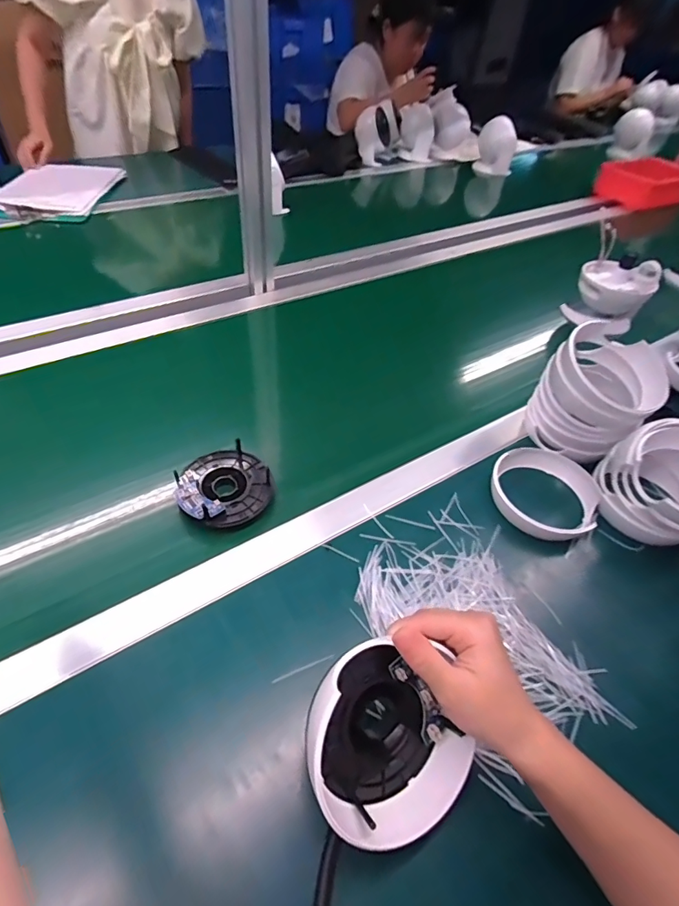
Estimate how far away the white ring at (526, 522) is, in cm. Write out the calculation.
Opposite edges: (491, 495), (599, 495)
Real span ≈ 12.2 cm
Apparent span = 599 − 491 = 108 px
Focal length ≈ 440 px
Depth = focal length × real span ÷ apparent span = 440 × 12.2 ÷ 108 = 49.7 cm
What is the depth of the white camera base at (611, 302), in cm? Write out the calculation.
Opposite edges: (559, 309), (661, 266)
Real span ≈ 19.2 cm
Apparent span = √((661 − 559)² + (309 − 266)²) = 111 px
Depth = focal length × real span ÷ apparent span = 440 × 19.2 ÷ 111 = 76.1 cm
